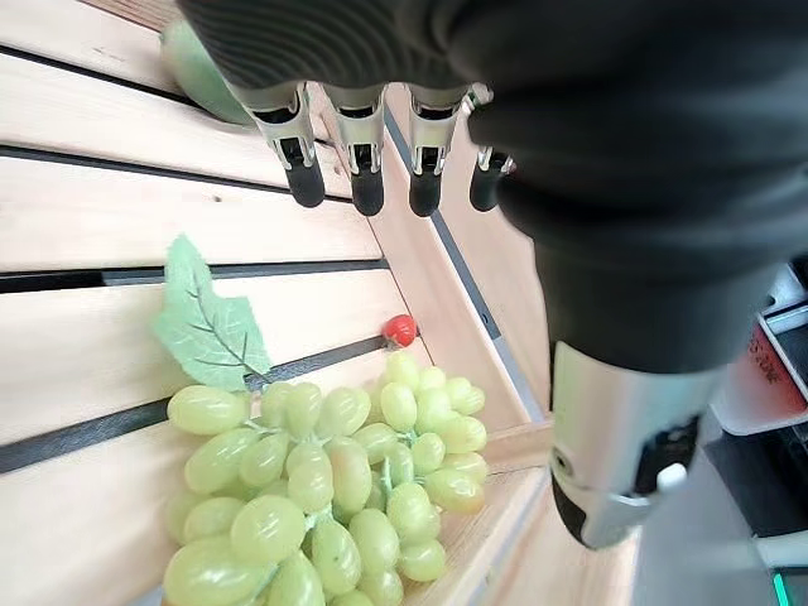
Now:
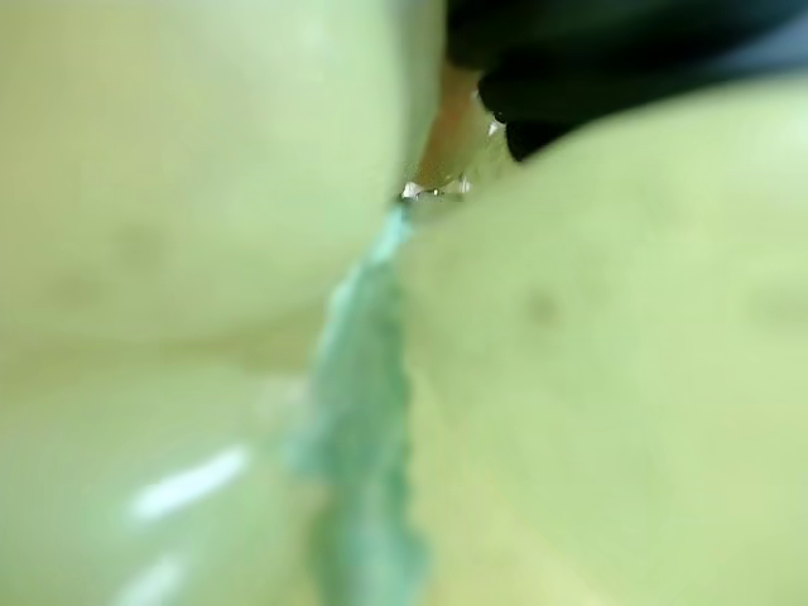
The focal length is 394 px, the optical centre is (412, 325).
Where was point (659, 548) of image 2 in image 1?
out of view
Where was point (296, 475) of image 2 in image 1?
out of view
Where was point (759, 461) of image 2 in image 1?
out of view
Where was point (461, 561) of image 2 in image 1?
out of view
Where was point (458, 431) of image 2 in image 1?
out of view
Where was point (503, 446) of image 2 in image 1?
out of view
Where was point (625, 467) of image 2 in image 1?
out of view
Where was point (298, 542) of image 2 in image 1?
out of view
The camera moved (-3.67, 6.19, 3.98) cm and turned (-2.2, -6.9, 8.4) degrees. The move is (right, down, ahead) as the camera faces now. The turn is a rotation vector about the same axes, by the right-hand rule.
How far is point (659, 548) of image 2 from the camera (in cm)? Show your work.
Match in image 1: out of view, so can't triangulate
Depth by eye ≈ 6.2 cm
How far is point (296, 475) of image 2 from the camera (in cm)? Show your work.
Match in image 1: out of view, so can't triangulate
Depth by eye ≈ 8.0 cm
